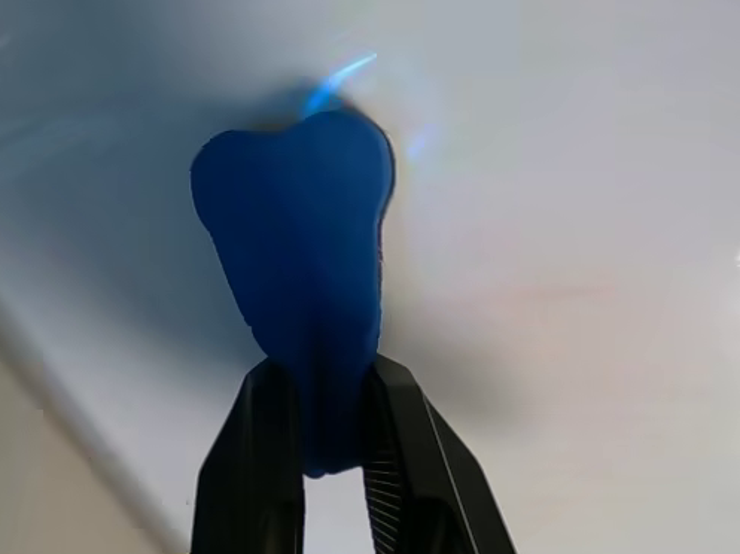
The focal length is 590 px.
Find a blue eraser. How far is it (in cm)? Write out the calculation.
Location: (291, 203)
Edge pixels: (283, 129), (352, 466)
Size in the image = sqrt((352 - 283)^2 + (466 - 129)^2) = 344 px
Actual size ≈ 7.0 cm
Distance = focal length * actual size / size in the image = 590 * 7.0 / 344 = 12.0 cm
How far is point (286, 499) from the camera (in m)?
0.084
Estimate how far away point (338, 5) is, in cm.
11.2
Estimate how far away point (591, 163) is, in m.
0.121
